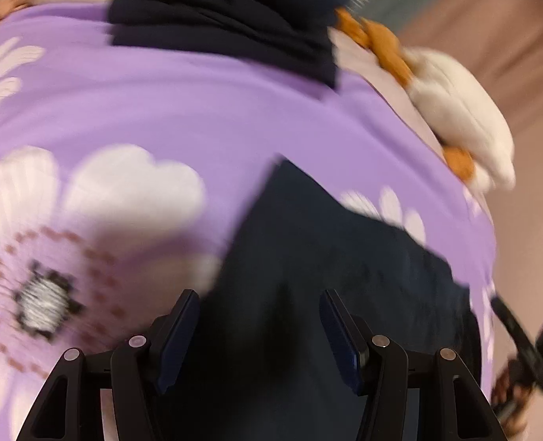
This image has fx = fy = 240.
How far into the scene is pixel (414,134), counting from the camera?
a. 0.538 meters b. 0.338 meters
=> b.
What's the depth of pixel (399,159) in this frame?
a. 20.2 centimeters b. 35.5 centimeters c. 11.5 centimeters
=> b.
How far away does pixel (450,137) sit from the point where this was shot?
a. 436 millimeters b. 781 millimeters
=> a.
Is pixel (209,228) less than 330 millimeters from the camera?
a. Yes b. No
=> a.
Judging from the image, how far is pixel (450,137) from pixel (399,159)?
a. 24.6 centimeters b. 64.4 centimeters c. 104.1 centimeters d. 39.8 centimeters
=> a.
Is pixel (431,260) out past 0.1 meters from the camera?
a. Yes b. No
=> a.
